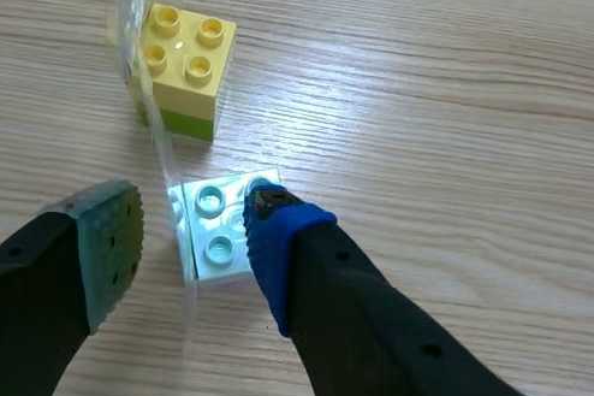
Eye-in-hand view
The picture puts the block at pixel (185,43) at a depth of 17.3 cm.
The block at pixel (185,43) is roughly 2.8 cm across.
